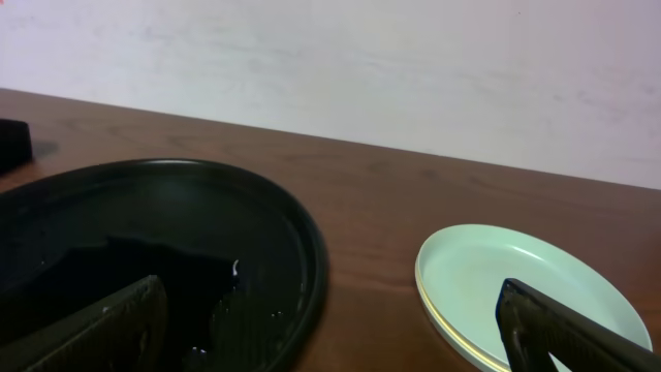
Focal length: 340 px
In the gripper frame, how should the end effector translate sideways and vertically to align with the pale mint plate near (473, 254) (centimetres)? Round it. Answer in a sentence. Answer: To line the gripper up with the pale mint plate near (473, 254) in its own frame, it should move 16 centimetres right and 15 centimetres down.
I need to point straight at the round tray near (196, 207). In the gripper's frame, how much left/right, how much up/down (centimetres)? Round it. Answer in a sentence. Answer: The sideways and vertical offset from the gripper's axis to the round tray near (196, 207) is 16 centimetres left and 12 centimetres down.
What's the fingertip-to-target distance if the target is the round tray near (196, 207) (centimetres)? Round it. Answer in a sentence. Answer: The gap between the jaw tips and the round tray near (196, 207) is about 34 centimetres.
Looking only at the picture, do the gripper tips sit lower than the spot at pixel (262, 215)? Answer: Yes.
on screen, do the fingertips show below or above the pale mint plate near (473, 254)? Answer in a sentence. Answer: The fingertips appear below the pale mint plate near (473, 254) in the photo.
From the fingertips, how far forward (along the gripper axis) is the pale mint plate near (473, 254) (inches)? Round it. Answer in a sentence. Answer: In the pointing direction, the distance still to close between the jaws and the pale mint plate near (473, 254) is 9 inches.
